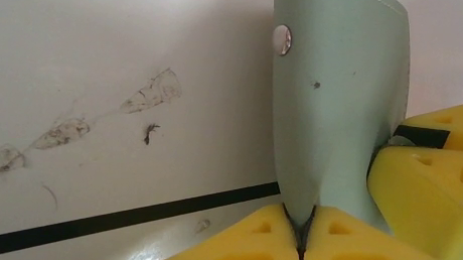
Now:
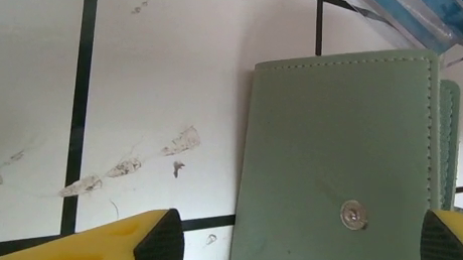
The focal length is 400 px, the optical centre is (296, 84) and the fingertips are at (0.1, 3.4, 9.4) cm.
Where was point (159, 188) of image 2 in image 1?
[122, 162]
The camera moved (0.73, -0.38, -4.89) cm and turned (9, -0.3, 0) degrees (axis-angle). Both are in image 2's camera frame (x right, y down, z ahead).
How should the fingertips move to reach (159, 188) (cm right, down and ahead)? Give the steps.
Match in image 1: (122, 162)
Lens distortion: small
With the camera's turn undone = (122, 162) rotated by (-9, 0.3, 0) degrees = (117, 230)
Parallax in x = 117 - 159 = -42 px
Pixels from centre = 117 - 296 = -179 px
Depth = (focal length · move right - pixels from centre · move ahead) / parallax = (400 · 0.73 - (-179) · (-4.89)) / (-42) = (292 - 875.31) / (-42) = -583.31 / (-42) = 13.9 cm
Right of the camera = (x - centre x) · depth / focal length = (159 - 296) · 13.9 / 400 = -4.8 cm
Down from the camera = (y - centre y) · depth / focal length = (188 - 84) · 13.9 / 400 = 3.6 cm
From the fingertips = (right, down, depth) - fingertips = (-4.8, 3.6, 13.9) - (0.1, 3.4, 9.4) = (-4.9, 0.2, 4.5) cm
Between the fingers? no
